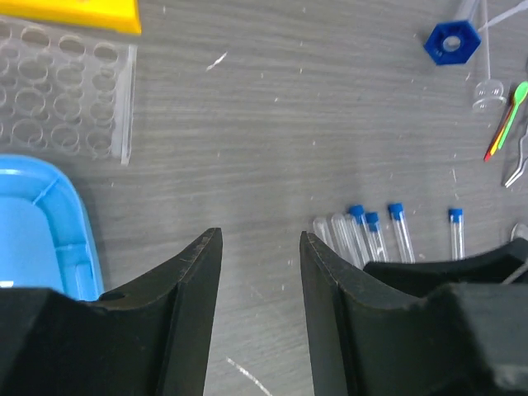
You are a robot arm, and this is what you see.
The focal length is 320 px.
Quick one: depth of the yellow holed tube rack at (118, 16)? [centimetres]
Approx. 22.8 cm.
Tell me if the tool tip is pointed at the yellow holed tube rack at (118, 16) with no more than 5 cm of miss. (yes/no)
No.
